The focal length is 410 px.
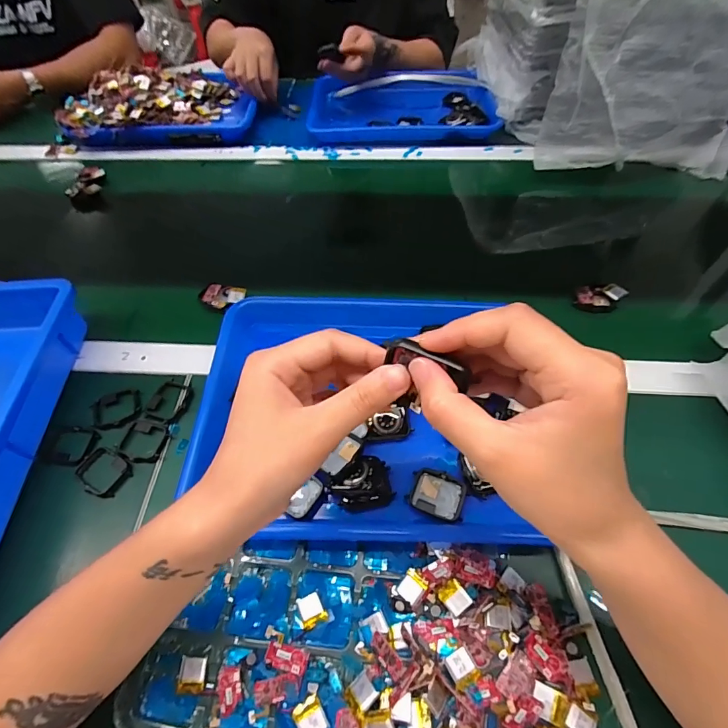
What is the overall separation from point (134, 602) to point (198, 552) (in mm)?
42

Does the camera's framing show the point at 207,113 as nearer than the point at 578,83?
No

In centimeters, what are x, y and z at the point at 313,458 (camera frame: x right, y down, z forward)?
(-2.4, 4.5, 19.3)

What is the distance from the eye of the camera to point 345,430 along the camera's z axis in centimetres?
19.5

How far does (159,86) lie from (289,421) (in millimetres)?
834

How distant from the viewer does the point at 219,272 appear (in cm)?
87.7

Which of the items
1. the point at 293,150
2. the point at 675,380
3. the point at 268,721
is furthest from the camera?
the point at 293,150

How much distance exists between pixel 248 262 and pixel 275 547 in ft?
2.33

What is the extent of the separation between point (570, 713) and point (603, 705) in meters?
0.02

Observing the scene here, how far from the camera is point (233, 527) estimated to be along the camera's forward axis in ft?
0.64

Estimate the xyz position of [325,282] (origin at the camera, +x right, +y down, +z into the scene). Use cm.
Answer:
(-10.0, -20.7, 104.5)

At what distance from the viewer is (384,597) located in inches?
12.09

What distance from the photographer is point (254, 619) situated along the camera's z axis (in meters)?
0.31

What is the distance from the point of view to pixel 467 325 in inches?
6.89

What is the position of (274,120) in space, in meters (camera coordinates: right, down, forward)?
(-0.162, -0.437, 0.744)

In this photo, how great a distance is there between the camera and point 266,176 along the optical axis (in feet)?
2.75

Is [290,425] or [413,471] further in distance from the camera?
[413,471]

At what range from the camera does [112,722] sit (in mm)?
265

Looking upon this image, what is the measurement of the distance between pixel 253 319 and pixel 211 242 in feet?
1.60

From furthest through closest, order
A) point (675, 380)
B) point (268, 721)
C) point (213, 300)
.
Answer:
point (213, 300), point (675, 380), point (268, 721)

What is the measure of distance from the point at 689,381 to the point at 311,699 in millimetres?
426

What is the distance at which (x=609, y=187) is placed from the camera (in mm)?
703

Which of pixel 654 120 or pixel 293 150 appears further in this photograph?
pixel 293 150
